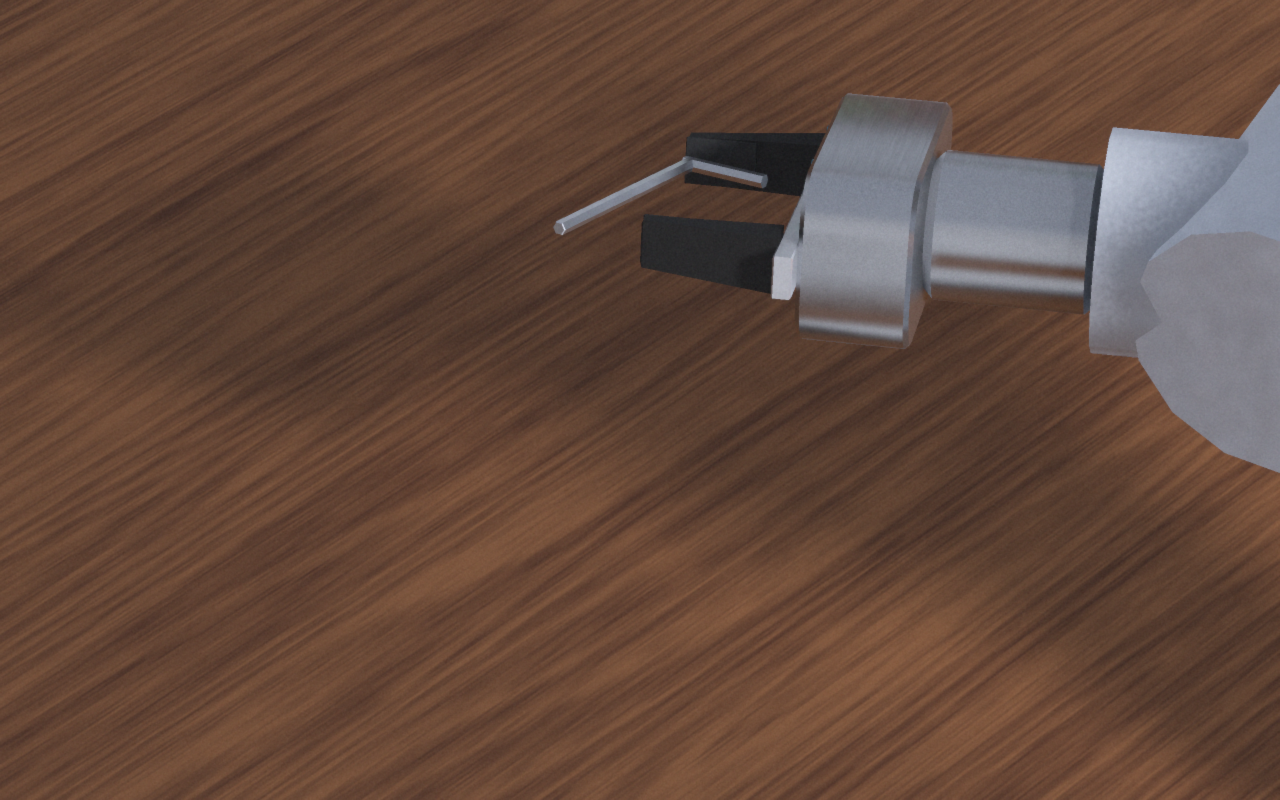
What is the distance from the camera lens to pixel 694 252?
134.9 cm

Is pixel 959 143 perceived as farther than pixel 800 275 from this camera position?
Yes

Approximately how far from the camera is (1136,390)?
1.656m

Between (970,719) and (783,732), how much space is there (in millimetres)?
64

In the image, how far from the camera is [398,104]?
178.7 cm

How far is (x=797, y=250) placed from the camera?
1.338m

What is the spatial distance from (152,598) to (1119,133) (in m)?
0.412

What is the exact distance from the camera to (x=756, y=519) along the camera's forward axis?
1.607 meters

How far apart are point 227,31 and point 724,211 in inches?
9.12

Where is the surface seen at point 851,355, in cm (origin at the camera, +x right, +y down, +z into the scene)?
(7.9, -1.7, 167.2)

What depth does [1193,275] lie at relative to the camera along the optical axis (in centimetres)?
132.8

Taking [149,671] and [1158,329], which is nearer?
[1158,329]

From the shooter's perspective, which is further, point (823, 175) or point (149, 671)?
point (149, 671)

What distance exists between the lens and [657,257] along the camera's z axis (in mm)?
1355

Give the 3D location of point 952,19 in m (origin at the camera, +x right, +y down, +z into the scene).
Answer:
(0.127, -0.154, 1.824)

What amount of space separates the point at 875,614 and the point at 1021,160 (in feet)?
0.824

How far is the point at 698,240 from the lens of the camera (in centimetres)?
134.7
